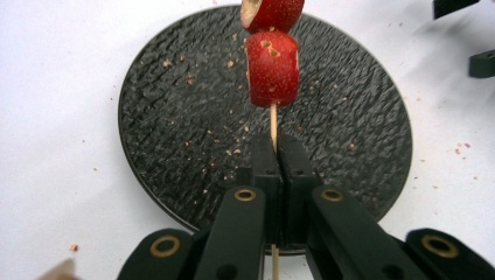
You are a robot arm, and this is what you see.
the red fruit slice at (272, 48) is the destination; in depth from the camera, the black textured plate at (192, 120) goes closer
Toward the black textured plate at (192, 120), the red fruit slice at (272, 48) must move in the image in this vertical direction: down.
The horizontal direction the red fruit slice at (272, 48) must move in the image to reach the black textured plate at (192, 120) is left.
